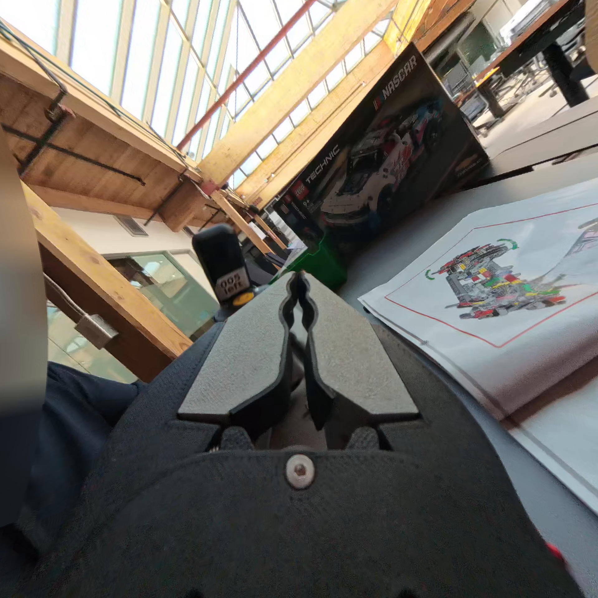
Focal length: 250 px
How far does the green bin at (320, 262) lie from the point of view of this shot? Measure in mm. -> Approximately 542 mm.
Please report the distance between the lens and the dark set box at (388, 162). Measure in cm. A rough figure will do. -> Approximately 57 cm.
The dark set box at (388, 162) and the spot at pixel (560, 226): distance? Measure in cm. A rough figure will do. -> Approximately 46 cm.
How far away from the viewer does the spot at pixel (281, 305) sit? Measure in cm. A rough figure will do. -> Approximately 11 cm.
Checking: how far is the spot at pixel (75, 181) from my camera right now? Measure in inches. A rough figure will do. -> Approximately 133 in.
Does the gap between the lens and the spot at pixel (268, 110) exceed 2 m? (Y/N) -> Y.
